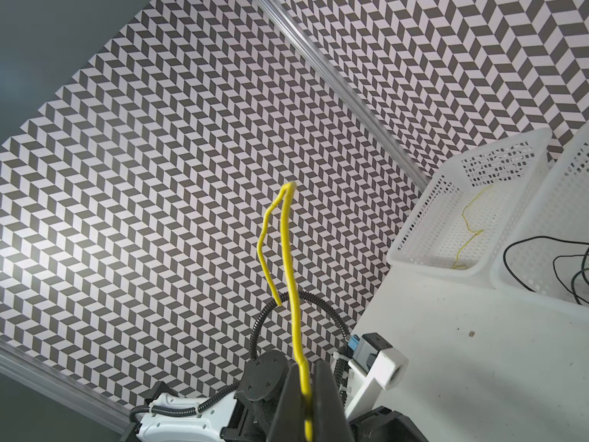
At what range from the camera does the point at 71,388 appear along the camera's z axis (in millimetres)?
613

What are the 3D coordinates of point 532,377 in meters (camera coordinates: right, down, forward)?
(0.359, 0.221, 0.379)

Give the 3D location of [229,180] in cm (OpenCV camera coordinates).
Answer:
(-17.5, -10.4, 71.9)

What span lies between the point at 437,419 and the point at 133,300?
70.7 cm

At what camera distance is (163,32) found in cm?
67.1

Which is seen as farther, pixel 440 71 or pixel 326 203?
pixel 326 203

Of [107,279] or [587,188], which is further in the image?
[107,279]

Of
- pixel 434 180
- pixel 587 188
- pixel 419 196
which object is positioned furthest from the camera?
pixel 419 196

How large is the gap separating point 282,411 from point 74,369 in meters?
0.823

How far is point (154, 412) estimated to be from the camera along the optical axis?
41.4 cm

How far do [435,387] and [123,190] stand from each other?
31.54 inches

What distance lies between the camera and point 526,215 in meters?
0.413

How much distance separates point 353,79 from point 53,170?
794mm

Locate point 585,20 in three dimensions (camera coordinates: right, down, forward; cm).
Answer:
(42.2, -27.5, 37.2)

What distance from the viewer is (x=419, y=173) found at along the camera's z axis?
86.5 cm

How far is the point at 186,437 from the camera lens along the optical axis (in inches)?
14.99

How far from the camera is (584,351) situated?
0.347m

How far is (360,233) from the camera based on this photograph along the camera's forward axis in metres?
0.830

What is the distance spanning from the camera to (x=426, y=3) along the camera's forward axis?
48.7 centimetres

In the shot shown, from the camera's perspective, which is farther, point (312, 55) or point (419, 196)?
point (419, 196)

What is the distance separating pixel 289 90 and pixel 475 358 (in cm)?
74.5

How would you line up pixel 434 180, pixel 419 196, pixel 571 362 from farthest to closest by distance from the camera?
pixel 419 196 > pixel 434 180 > pixel 571 362

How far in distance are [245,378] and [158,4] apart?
32.61 inches
